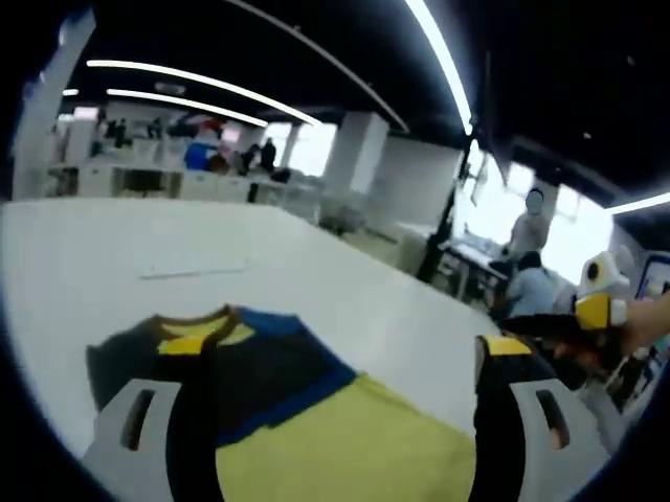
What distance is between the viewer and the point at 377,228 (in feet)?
17.83

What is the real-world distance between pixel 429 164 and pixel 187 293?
523.5cm

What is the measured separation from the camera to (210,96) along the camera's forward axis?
4635mm

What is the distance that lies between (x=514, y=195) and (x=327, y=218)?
3.75m

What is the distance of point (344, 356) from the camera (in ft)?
0.99

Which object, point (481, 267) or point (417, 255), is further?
point (417, 255)

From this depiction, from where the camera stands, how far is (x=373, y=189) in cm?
541.5

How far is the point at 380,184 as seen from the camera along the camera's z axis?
17.410 ft

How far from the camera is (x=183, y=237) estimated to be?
0.47 meters

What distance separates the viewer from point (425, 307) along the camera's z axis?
0.54m

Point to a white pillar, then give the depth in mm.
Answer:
(350, 157), 4275 mm

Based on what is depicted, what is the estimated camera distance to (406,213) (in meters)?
5.01

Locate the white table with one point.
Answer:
[127,241]

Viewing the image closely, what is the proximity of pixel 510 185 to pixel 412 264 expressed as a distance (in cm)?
321.4

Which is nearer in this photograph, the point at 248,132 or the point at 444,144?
the point at 444,144

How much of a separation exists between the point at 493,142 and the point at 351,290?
67.3cm

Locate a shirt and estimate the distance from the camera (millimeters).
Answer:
[314, 417], 183 millimeters

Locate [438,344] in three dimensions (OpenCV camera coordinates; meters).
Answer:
(0.189, 0.203, 0.386)

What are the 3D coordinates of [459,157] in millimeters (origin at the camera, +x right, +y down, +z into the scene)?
(2579, -1939, 4249)

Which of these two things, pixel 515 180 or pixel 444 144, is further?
pixel 444 144
